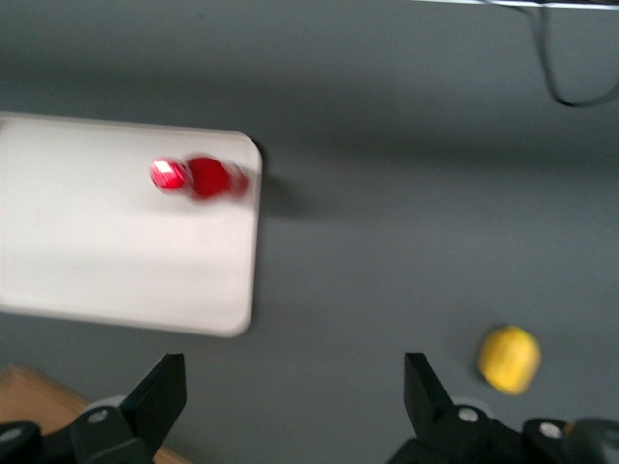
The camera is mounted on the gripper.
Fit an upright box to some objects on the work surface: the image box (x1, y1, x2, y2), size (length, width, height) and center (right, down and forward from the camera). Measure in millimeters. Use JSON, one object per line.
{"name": "yellow object", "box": [478, 326, 541, 395], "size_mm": [78, 58, 43], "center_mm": [255, 160, 471]}

